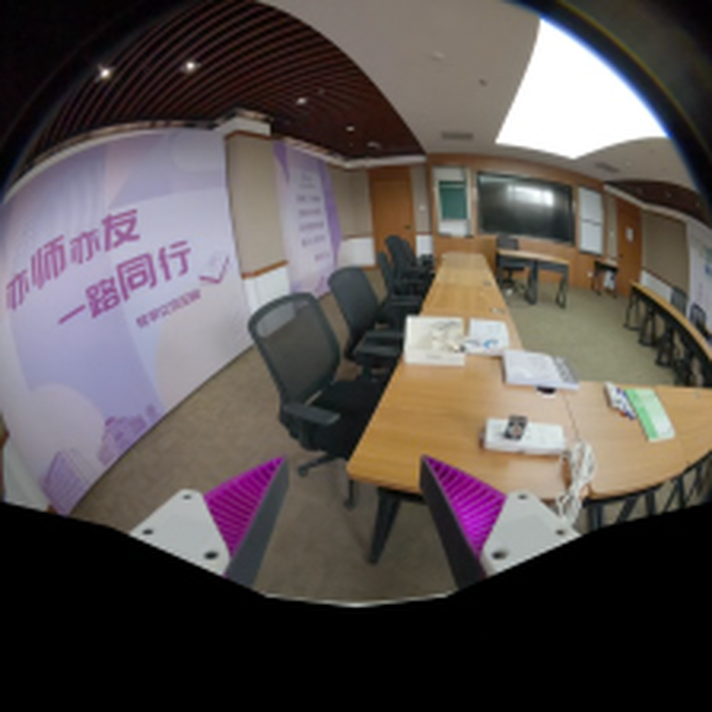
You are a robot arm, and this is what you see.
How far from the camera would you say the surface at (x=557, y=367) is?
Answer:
about 2.6 feet
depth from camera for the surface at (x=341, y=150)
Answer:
about 13.2 feet
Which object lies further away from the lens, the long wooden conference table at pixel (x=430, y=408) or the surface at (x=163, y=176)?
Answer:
the surface at (x=163, y=176)
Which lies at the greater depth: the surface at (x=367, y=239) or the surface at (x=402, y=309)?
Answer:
the surface at (x=367, y=239)
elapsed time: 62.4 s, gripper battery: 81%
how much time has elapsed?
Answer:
62.4 s
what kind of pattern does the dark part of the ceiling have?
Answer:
parallel slats or stripes
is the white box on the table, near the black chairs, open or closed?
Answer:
open
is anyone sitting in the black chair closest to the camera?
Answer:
no, that chair is empty.
